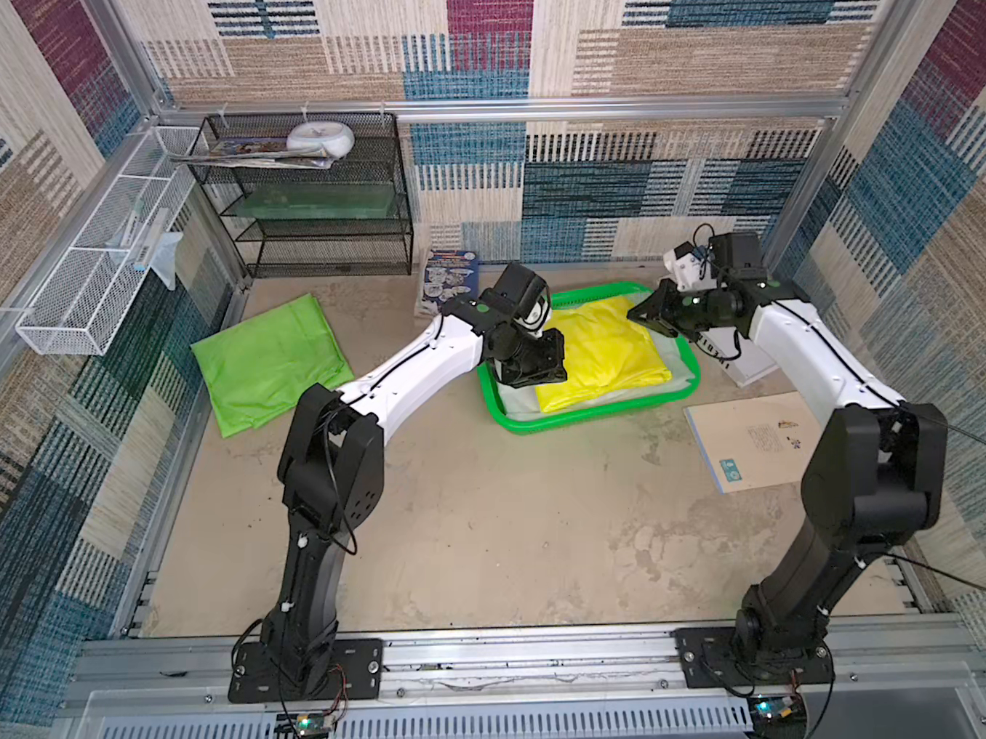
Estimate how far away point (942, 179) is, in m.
0.790
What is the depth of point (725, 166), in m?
1.087
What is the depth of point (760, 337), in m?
0.641
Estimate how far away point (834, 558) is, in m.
0.536
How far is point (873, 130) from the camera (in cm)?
92.5
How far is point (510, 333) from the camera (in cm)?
69.4
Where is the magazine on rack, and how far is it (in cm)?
(241, 152), 93.9 cm
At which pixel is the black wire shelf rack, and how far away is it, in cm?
(315, 194), 108.4 cm
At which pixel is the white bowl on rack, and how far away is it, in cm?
(334, 139), 90.1 cm
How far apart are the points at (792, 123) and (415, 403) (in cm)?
88.8
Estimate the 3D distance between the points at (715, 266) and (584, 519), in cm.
44.1
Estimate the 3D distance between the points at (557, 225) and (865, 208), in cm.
55.5
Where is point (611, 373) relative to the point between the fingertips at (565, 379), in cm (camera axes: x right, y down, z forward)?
8.5, -0.4, 5.2
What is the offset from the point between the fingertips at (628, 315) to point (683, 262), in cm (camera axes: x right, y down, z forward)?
7.1, -8.1, -5.5
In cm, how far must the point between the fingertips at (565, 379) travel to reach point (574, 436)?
14.5
